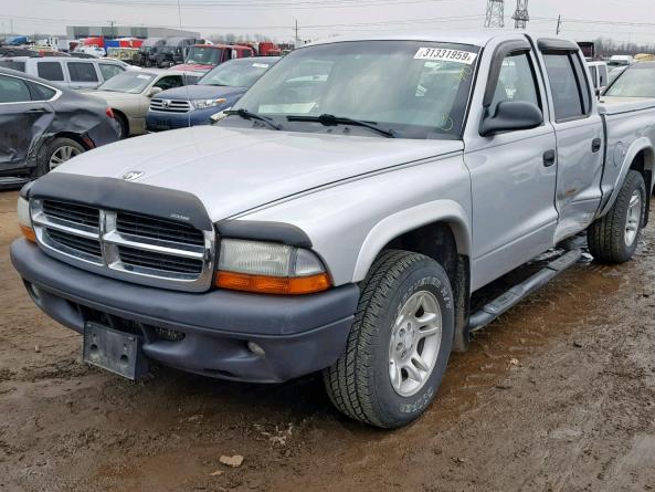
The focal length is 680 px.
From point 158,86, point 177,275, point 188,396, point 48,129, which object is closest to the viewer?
point 177,275

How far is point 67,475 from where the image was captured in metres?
2.85

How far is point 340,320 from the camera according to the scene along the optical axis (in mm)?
2684

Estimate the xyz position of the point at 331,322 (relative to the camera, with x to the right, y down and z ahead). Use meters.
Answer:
(0.02, 0.30, 2.65)

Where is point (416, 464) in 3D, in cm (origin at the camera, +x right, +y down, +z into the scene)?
(39, 95, 294)

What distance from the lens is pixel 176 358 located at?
2.74 metres

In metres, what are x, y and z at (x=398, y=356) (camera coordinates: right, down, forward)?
(0.33, 0.51, 3.16)

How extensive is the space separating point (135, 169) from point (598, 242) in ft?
13.8

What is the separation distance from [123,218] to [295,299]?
83 cm

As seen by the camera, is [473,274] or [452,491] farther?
[473,274]

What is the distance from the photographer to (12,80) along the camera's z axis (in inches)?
336

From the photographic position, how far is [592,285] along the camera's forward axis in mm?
5440

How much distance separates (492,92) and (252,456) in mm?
2315

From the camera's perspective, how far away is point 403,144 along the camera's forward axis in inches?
133

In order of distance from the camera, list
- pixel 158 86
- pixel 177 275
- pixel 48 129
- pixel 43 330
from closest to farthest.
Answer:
pixel 177 275
pixel 43 330
pixel 48 129
pixel 158 86

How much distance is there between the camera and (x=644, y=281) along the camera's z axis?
5567mm

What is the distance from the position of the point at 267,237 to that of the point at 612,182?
3.72 metres

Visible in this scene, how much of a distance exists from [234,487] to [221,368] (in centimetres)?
51

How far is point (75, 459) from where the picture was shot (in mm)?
2967

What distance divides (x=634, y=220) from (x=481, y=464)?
391 cm

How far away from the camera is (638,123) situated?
5.68 meters

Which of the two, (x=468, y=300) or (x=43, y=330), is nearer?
(x=468, y=300)
